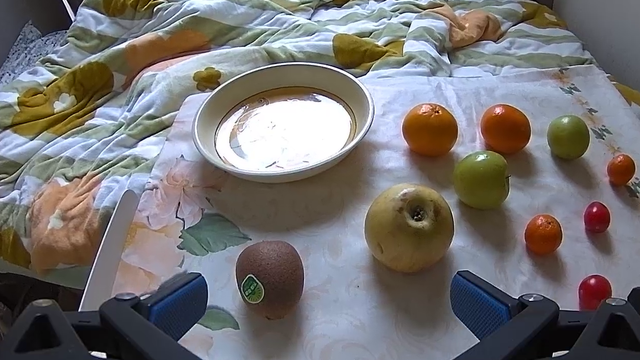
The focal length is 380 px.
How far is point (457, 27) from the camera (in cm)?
92.3
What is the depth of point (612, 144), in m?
0.391
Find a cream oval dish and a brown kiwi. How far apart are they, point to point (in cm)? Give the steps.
Cream oval dish: at (278, 123), depth ~ 42.8 cm
Brown kiwi: at (270, 266), depth ~ 27.0 cm
Offset across the image ~ 13.1 cm
Depth offset = 42.8 - 27.0 = 15.8 cm
Total distance = sqrt(offset across the image**2 + depth offset**2) = sqrt(13.1**2 + 15.8**2) = 20.5 cm
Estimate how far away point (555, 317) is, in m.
0.083
